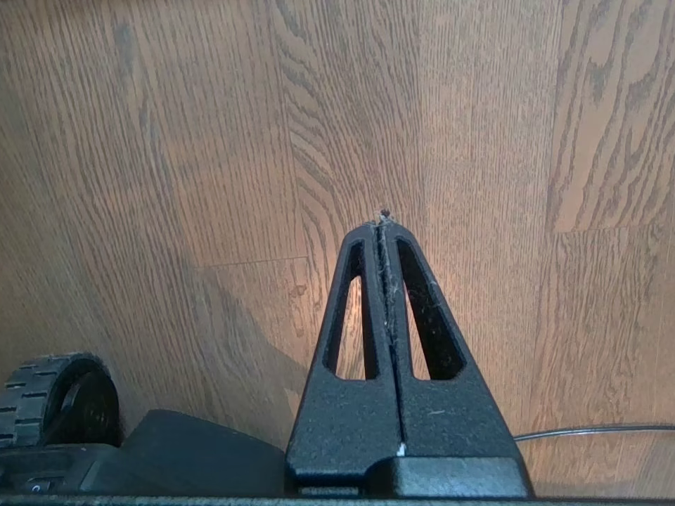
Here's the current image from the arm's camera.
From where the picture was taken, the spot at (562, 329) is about 0.505 m away.
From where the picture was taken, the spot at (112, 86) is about 0.419 m away.
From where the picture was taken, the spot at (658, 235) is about 0.465 m away.
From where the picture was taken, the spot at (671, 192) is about 0.449 m away.
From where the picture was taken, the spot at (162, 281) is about 0.496 m away.
